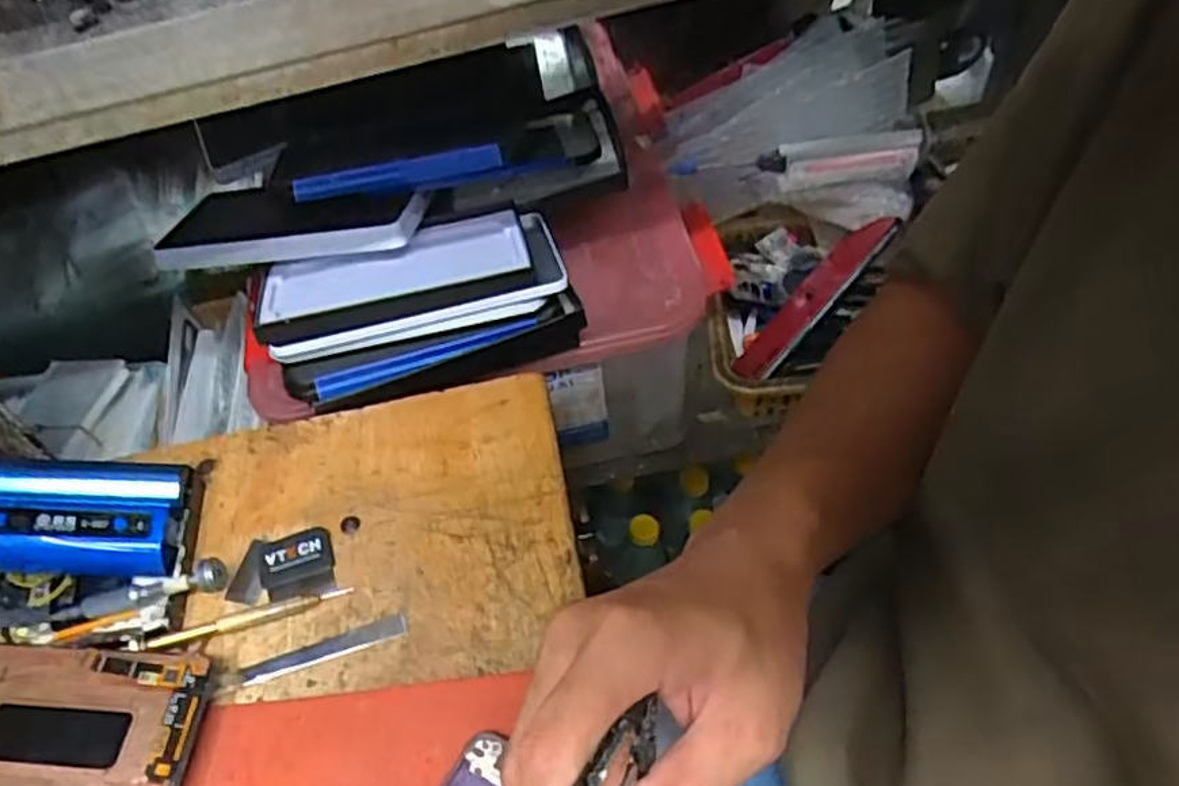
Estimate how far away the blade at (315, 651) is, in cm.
41.1
